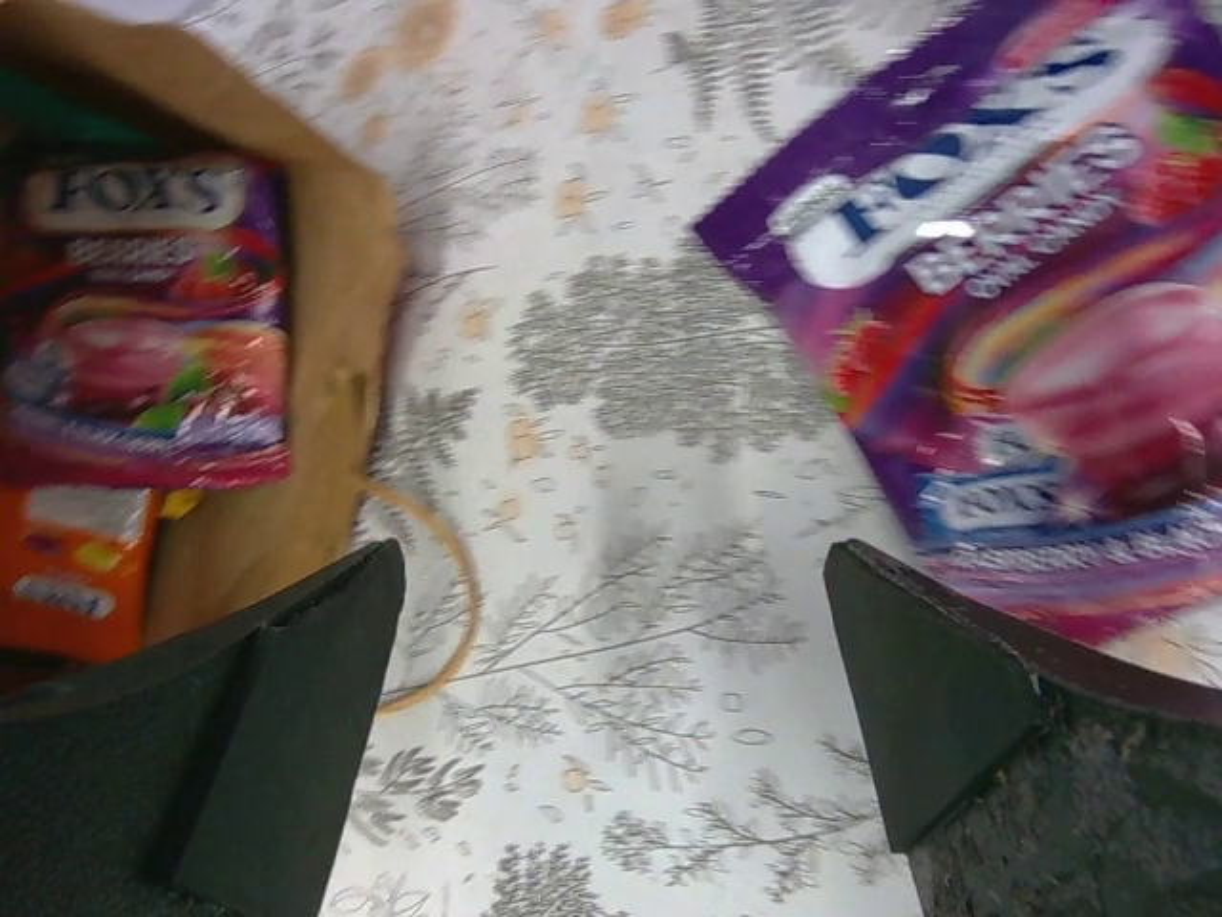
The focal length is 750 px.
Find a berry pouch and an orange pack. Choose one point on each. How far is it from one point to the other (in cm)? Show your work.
Berry pouch: pixel (142, 268), depth ~ 33.2 cm
Orange pack: pixel (73, 543), depth ~ 35.0 cm
Difference across the image ~ 13.3 cm
Depth difference = 35.0 - 33.2 = 1.8 cm
Total distance = sqrt(difference across the image**2 + depth difference**2) = sqrt(13.3**2 + 1.8**2) = 13.4 cm
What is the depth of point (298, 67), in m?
0.403
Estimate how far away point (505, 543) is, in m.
0.277
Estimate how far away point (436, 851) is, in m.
0.267
